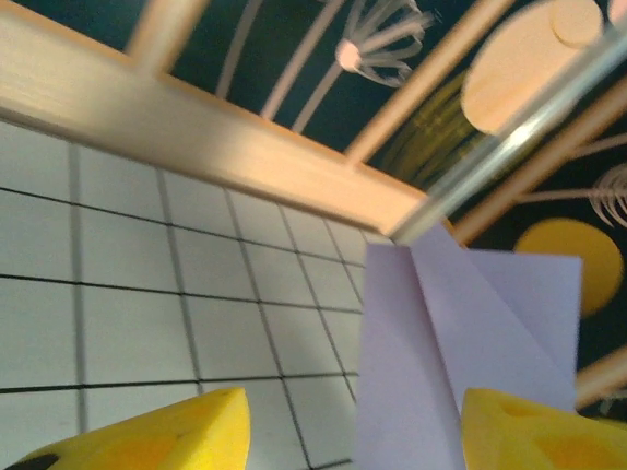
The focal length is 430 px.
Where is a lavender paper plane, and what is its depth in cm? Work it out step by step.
Pixel: (442, 330)
Opposite edges: (360, 366), (574, 377)
Size in pixels = sqrt((574 - 360)^2 + (377 - 366)^2) = 214 px
Physical size ≈ 9.3 cm
Distance = focal length * physical size / size in pixels = 430 * 9.3 / 214 = 18.7 cm
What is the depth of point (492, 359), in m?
0.18
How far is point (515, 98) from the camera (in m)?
0.78
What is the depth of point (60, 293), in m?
0.37
